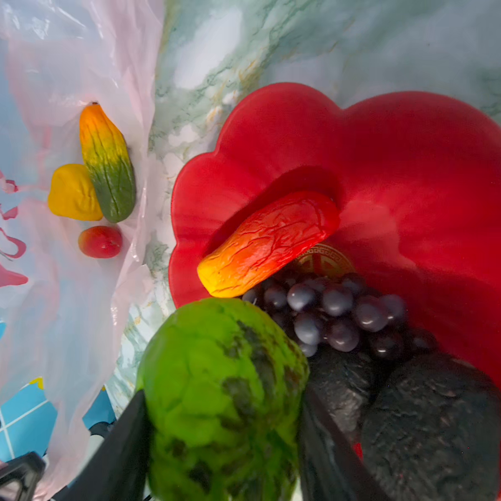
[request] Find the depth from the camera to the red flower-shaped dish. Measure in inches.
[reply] 5.4 in.
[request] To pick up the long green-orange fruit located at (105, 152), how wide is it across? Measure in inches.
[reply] 2.0 in.
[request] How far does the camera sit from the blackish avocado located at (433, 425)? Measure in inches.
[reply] 4.9 in.
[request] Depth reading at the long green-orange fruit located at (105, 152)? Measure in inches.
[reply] 12.7 in.
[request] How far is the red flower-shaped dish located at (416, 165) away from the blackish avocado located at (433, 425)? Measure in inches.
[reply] 4.4 in.
